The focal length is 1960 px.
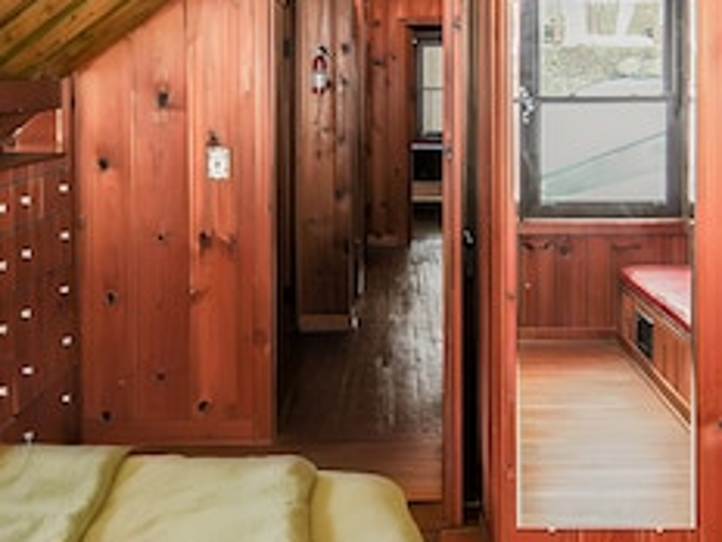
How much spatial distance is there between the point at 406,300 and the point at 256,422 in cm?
465

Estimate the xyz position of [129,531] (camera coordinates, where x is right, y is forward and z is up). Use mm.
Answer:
(-396, 3322, -444)

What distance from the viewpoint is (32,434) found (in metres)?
6.24

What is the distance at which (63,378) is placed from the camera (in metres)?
6.82

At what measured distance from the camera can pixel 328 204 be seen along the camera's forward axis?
10478mm

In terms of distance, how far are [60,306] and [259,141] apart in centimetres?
95

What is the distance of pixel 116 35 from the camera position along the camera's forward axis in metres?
6.89

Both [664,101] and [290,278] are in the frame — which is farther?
[290,278]

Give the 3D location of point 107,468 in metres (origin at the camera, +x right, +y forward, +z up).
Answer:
(-0.48, 3.70, -0.38)

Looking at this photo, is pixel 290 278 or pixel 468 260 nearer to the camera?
pixel 468 260

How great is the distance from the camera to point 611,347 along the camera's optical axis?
4839mm

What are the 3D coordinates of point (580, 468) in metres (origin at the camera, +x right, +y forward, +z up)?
(0.54, 4.86, -0.49)

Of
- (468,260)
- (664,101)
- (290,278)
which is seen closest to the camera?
(664,101)

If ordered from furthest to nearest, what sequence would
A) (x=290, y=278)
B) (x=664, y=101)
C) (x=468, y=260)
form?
(x=290, y=278) → (x=468, y=260) → (x=664, y=101)

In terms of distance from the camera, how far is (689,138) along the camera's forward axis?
4.78 metres

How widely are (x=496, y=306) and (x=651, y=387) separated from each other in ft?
1.61

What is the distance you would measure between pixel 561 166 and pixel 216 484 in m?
1.47

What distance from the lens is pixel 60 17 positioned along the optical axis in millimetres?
5733

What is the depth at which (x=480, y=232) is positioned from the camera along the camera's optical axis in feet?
19.2

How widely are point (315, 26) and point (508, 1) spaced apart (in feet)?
19.6

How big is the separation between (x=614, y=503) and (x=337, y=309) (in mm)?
5755

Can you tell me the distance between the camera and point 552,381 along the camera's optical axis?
15.7ft

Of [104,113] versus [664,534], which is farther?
[104,113]
